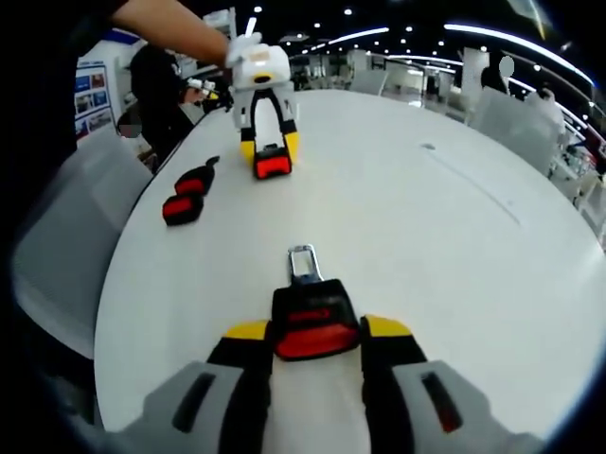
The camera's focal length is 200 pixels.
Give me the depth of the point at x=310, y=75. Roughly is fine. Spell it out.
Answer:
four thousand seven hundred fifty-two millimetres
Estimate the real-world distance between the point at x=283, y=140 and the point at x=468, y=227. Roughly is fine. Spell it out.
Answer:
two hundred seventy-six millimetres
Is the point at x=244, y=131 out past 500 millimetres from the camera? True or false?
Answer:
false
Distance of the point at x=468, y=227 from the lens? Roughly is fine. Spell it out.
Answer:
one hundred seventy-nine millimetres
i need the depth for the point at x=329, y=218
Roughly is fine. Spell it out.
Answer:
two hundred two millimetres
